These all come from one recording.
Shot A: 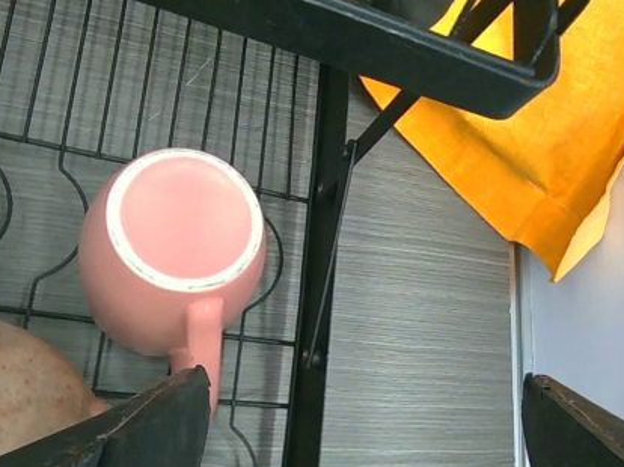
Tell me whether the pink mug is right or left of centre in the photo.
Left
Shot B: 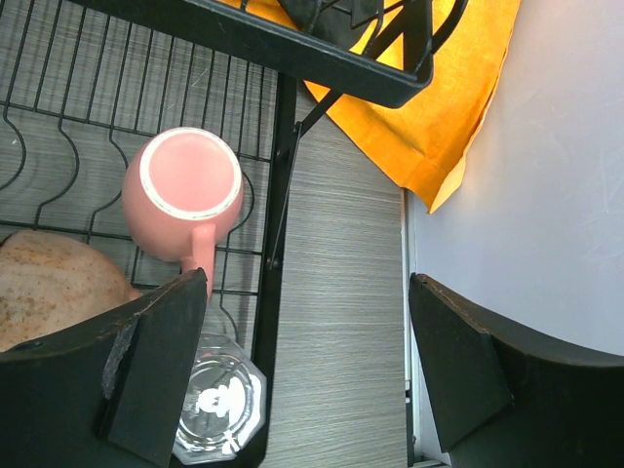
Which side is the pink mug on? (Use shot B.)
Left
